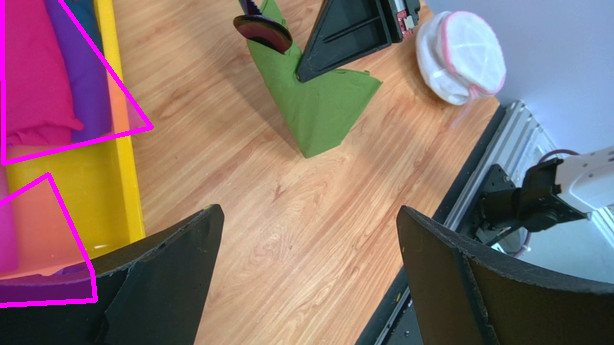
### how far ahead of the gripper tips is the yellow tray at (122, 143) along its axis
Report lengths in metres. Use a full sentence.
The forward offset of the yellow tray at (122, 143) from the gripper's fingertips along the approach axis is 0.109 m.

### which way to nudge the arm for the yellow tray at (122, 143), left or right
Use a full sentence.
With the gripper as reference, the yellow tray at (122, 143) sits to the left.

